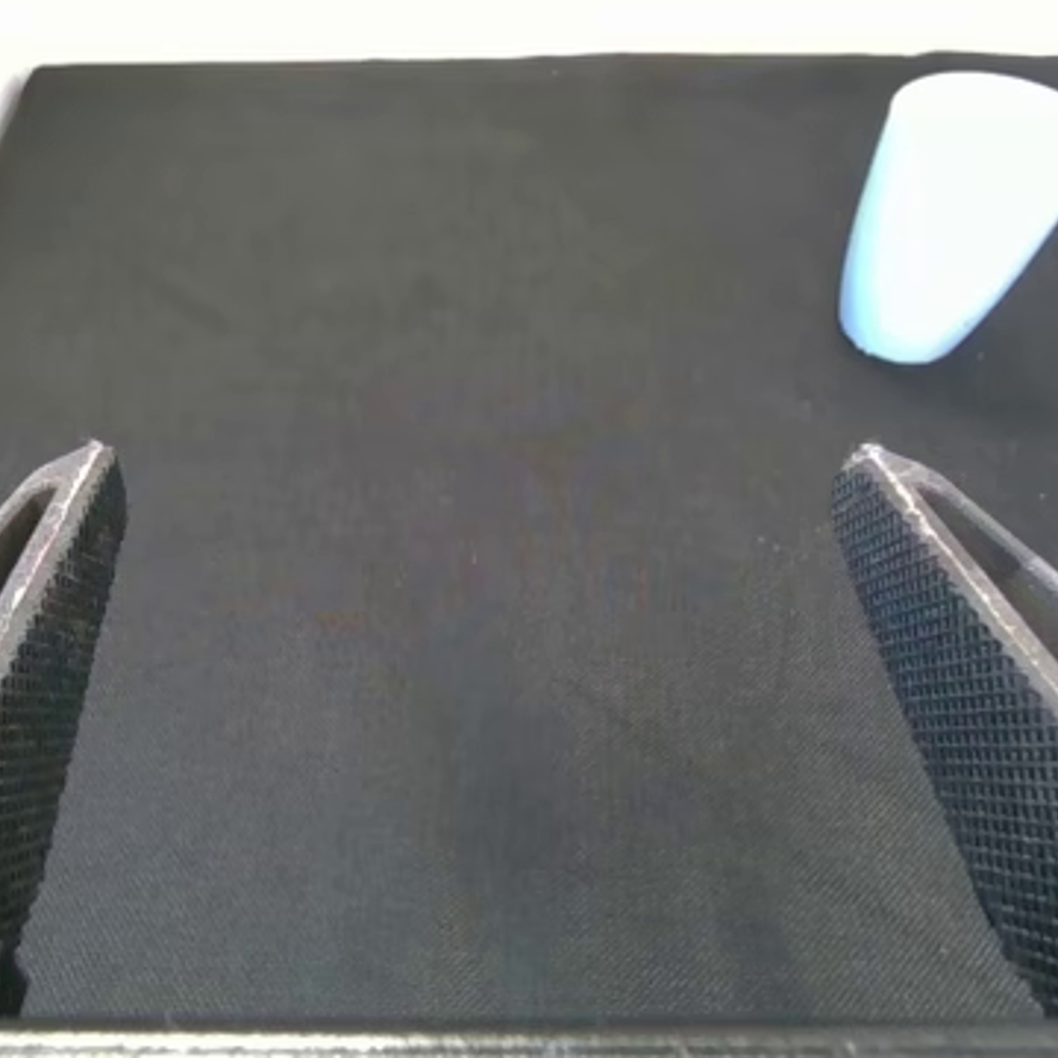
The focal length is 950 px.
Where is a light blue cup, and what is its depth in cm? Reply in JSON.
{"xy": [991, 119], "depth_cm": 38.3}
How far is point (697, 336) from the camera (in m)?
0.44
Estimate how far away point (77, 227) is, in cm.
49.6
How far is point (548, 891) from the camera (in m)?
0.29
